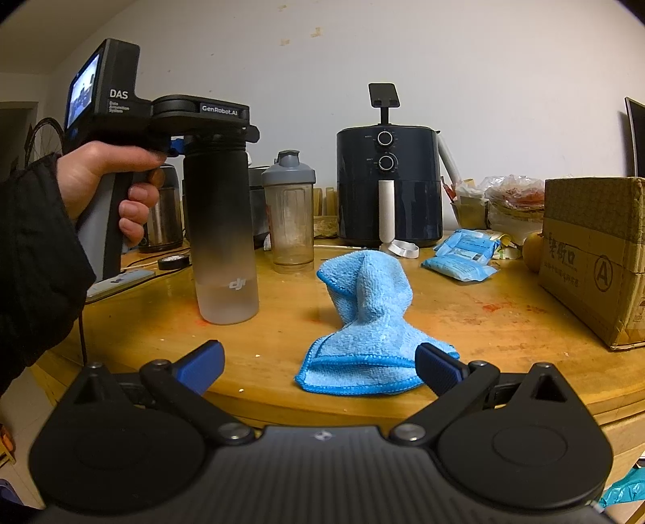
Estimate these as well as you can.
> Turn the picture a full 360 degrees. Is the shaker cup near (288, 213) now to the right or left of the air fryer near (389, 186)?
left
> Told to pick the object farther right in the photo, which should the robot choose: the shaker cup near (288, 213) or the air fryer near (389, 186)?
the air fryer
